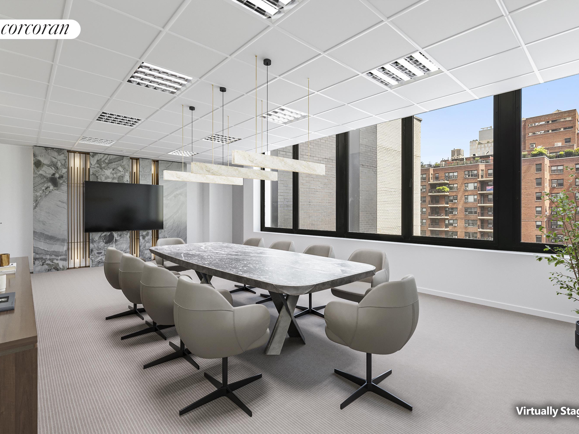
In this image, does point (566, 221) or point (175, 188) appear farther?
point (175, 188)

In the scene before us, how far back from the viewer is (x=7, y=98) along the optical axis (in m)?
4.09

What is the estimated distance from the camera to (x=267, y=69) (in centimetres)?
339

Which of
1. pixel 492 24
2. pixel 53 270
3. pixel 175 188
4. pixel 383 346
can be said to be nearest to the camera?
pixel 383 346

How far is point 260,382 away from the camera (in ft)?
8.16

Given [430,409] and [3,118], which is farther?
[3,118]

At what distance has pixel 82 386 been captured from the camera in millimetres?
2453

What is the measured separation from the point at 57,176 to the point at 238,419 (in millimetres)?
7619

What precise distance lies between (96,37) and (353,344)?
337 cm

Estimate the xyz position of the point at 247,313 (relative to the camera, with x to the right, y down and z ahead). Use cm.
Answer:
(-30, 68, 216)

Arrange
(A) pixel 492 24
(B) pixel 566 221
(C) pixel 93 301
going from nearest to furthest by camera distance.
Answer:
(A) pixel 492 24 → (B) pixel 566 221 → (C) pixel 93 301

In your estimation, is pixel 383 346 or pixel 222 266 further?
pixel 222 266

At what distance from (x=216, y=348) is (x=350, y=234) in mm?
4650

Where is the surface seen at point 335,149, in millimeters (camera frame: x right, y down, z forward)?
(1016, -1505, 6738)

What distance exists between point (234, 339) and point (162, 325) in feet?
6.68

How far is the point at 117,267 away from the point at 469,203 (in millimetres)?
5121

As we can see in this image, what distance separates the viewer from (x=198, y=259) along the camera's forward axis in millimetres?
3654

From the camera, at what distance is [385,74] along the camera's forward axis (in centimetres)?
356

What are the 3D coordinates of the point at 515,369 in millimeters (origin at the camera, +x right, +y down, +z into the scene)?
(1978, 1338, 2629)

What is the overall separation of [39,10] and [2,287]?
2.15 m

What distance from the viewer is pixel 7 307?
191 centimetres

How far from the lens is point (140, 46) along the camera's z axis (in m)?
2.91

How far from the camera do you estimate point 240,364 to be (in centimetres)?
280
